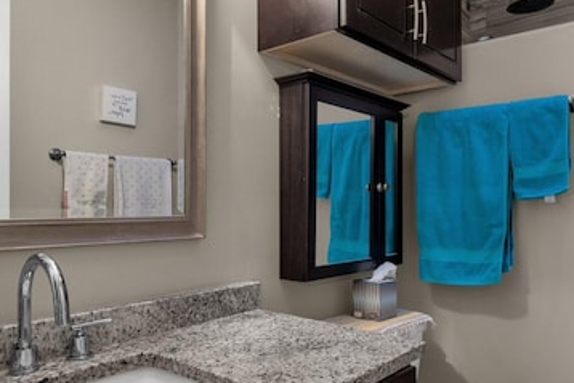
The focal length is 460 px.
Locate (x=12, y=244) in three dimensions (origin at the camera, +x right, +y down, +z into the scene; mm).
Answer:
(-549, 109, 948)

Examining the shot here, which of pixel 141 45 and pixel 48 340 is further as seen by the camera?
pixel 141 45

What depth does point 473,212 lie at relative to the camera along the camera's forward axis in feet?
5.96

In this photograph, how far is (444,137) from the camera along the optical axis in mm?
1926

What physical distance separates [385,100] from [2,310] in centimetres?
145

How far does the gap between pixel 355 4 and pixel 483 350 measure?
1459 millimetres

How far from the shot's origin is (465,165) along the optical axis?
1866 millimetres

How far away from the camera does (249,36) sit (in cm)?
146

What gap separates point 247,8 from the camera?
146 centimetres

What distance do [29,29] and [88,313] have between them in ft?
2.00

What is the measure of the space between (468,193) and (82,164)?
142 centimetres

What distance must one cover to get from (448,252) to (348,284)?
45 centimetres

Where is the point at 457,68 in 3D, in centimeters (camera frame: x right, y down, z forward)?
(69, -49, 188)

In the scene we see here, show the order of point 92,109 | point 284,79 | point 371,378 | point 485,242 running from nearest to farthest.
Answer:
1. point 371,378
2. point 92,109
3. point 284,79
4. point 485,242

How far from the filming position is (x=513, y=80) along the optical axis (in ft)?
6.03

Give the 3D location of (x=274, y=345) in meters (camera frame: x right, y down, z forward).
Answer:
(-0.03, 0.34, 1.01)

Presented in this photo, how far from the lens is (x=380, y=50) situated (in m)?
1.48

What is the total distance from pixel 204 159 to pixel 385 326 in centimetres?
85

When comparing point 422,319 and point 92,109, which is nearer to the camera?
point 92,109

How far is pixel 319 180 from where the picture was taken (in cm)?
156

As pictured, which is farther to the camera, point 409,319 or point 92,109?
point 409,319

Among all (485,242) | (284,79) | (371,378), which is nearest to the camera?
(371,378)

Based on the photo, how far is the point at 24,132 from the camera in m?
1.00
